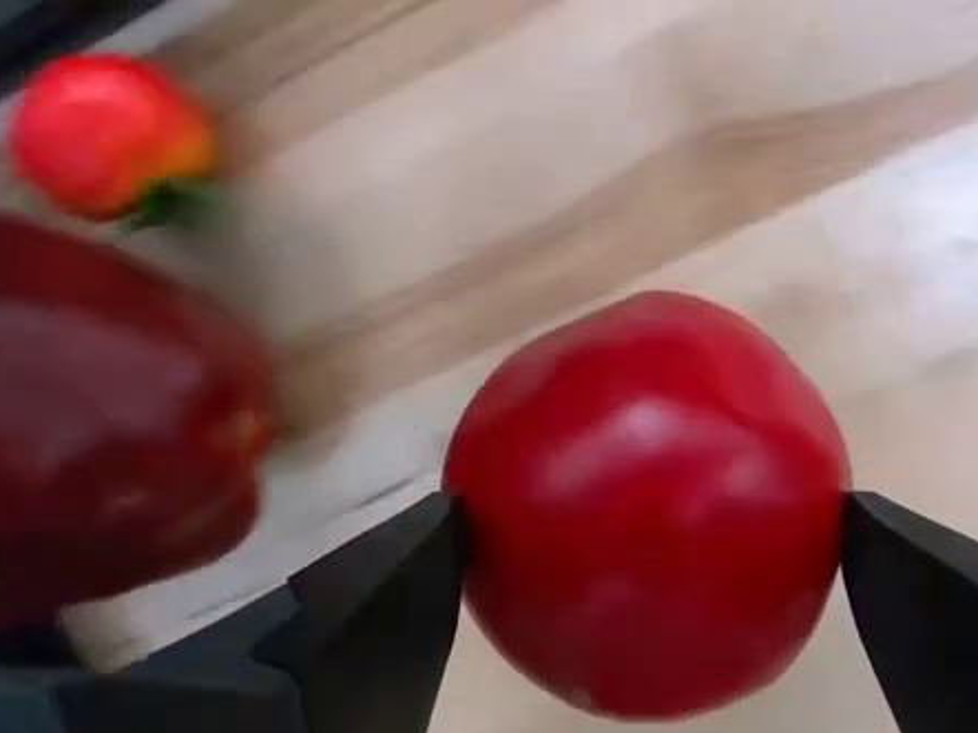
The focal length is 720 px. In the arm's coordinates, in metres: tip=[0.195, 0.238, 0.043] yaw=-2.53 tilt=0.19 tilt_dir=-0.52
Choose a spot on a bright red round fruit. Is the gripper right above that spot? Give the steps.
Bright red round fruit: at (644, 508)
Going straight down, the gripper lands at: (661, 530)
Offset right in the image ~ -0.001 m
Offset up in the image ~ 0.008 m
Image right, in the arm's axes = (cos(yaw), sin(yaw)) = (cos(-2.53), sin(-2.53)) = (-0.819, -0.574)
Image up, in the arm's axes = (-sin(yaw), cos(yaw)) = (0.574, -0.819)
Move = offset right * image right + offset up * image up = -0.001 * (-0.819, -0.574) + 0.008 * (0.574, -0.819) = (0.005, -0.006) m
Goal = tip + move = (0.195, 0.238) + (0.005, -0.006) = (0.200, 0.232) m
Distance to move = sqrt(0.005**2 + (-0.006)**2) = 0.008 m
Lined up (within 0.02 m)? 0.008 < 0.02, so yes
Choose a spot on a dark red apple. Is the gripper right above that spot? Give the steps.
Dark red apple: at (47, 479)
Going straight down, the gripper lands at: (661, 530)
Offset right in the image ~ -0.095 m
Offset up in the image ~ 0.008 m
Image right, in the arm's axes = (cos(yaw), sin(yaw)) = (cos(-2.53), sin(-2.53)) = (-0.819, -0.574)
Image up, in the arm's axes = (-sin(yaw), cos(yaw)) = (0.574, -0.819)
Move = offset right * image right + offset up * image up = -0.095 * (-0.819, -0.574) + 0.008 * (0.574, -0.819) = (0.082, 0.048) m
Goal = tip + move = (0.195, 0.238) + (0.082, 0.048) = (0.277, 0.286) m
Distance to move = sqrt(0.082**2 + 0.048**2) = 0.095 m
Lined up (within 0.02 m)? 0.095 >= 0.02, so no
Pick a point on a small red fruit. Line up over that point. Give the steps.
Small red fruit: at (105, 133)
Going straight down, the gripper lands at: (661, 530)
Offset right in the image ~ -0.103 m
Offset up in the image ~ 0.065 m
Image right, in the arm's axes = (cos(yaw), sin(yaw)) = (cos(-2.53), sin(-2.53)) = (-0.819, -0.574)
Image up, in the arm's axes = (-sin(yaw), cos(yaw)) = (0.574, -0.819)
Move = offset right * image right + offset up * image up = -0.103 * (-0.819, -0.574) + 0.065 * (0.574, -0.819) = (0.122, 0.006) m
Goal = tip + move = (0.195, 0.238) + (0.122, 0.006) = (0.317, 0.244) m
Distance to move = sqrt(0.122**2 + 0.006**2) = 0.122 m
Lined up already (within 0.02 m)? 0.122 >= 0.02, so no
